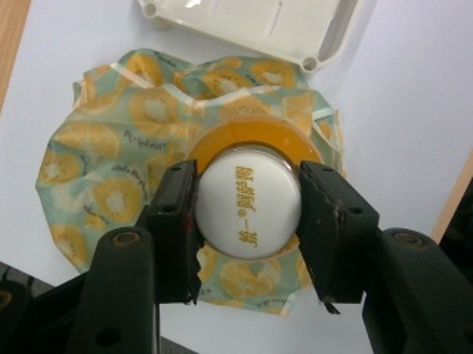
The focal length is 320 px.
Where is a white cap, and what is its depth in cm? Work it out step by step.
Location: (247, 208)
Edges: (248, 149), (248, 258)
Size in the image = 258 - 149 = 109 px
Physical size ~ 3.3 cm
Distance from the camera = focal length * physical size / size in the image = 320 * 3.3 / 109 = 9.7 cm
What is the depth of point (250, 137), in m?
0.113
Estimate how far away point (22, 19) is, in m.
0.387
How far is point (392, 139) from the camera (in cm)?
32.3
